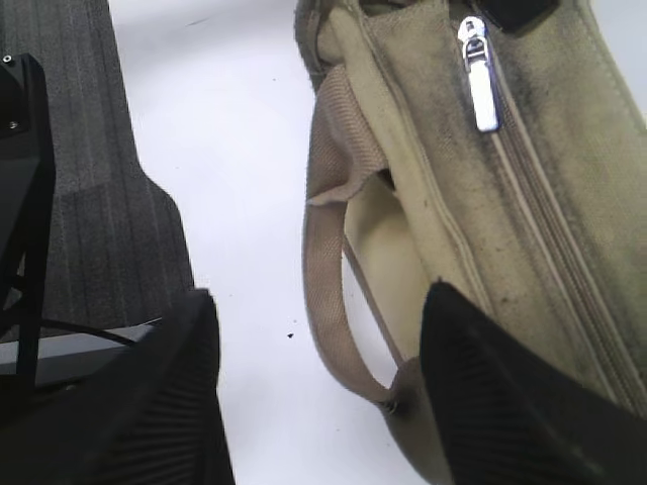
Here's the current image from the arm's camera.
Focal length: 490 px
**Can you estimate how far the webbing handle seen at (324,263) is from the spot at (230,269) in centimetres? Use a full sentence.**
In the real scene, the spot at (230,269) and the webbing handle seen at (324,263) are separated by 10.9cm, point to point.

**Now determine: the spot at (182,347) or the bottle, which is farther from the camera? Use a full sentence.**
I can't spot any bottle.

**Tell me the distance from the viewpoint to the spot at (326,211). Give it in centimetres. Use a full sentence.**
In camera coordinates, the spot at (326,211) has a depth of 28.0cm.

